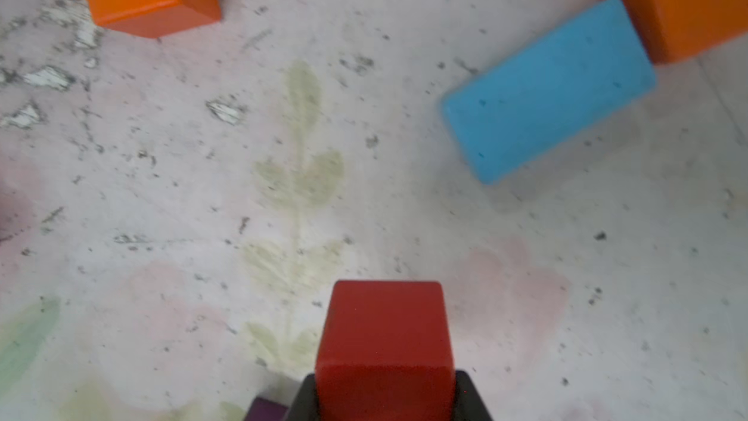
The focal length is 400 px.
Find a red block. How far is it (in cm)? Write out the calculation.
Position in the image: (385, 367)
Edge pixels: (320, 406), (452, 406)
Apparent size = 452 − 320 = 132 px
True size ≈ 2.8 cm
Depth = focal length × true size ÷ apparent size = 400 × 2.8 ÷ 132 = 8.5 cm
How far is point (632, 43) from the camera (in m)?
0.12
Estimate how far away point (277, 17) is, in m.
0.15
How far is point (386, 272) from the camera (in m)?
0.16
